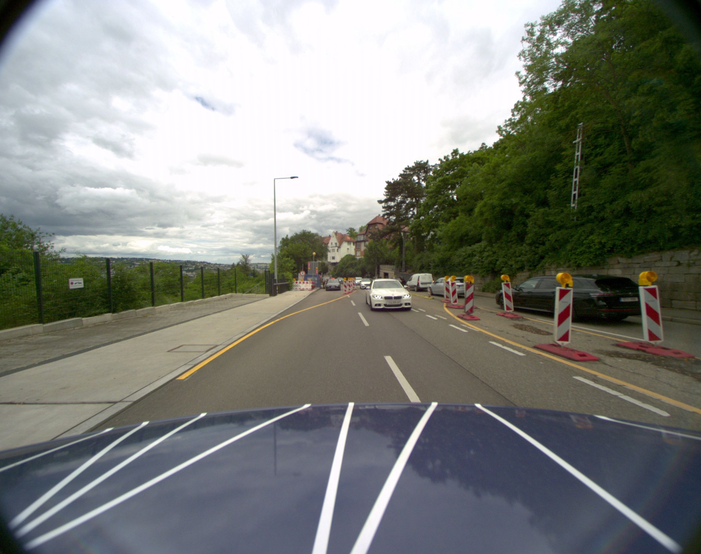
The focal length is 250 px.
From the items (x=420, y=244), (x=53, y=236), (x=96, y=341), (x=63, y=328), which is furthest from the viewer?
(x=420, y=244)

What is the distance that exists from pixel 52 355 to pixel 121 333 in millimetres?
2099

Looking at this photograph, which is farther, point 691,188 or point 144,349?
point 691,188

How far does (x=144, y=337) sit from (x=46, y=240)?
14.4 m

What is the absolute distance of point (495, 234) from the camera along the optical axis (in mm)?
18024

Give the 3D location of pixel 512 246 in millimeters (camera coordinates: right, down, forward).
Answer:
(10935, -2287, 16772)

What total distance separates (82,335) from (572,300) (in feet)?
40.3

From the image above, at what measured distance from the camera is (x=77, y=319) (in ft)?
26.3

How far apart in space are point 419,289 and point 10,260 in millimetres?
23355

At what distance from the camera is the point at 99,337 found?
6846 millimetres

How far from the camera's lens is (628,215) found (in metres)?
10.2

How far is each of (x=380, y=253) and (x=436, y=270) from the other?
42078mm

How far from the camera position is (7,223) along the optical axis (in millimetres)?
14429

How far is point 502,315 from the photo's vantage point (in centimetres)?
993

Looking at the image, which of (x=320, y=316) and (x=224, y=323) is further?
(x=320, y=316)

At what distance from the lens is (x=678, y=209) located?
8246mm

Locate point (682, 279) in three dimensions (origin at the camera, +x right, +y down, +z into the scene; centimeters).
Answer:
(1108, -2, 826)

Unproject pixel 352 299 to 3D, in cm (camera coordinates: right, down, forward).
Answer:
(5, 146, 1842)

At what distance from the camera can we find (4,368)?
456 cm

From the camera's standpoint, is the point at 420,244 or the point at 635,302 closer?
the point at 635,302

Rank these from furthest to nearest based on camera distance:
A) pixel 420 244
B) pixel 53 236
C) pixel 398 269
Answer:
pixel 398 269 → pixel 420 244 → pixel 53 236

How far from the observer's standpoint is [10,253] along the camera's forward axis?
32.6ft

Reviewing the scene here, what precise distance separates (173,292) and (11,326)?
29.4 metres
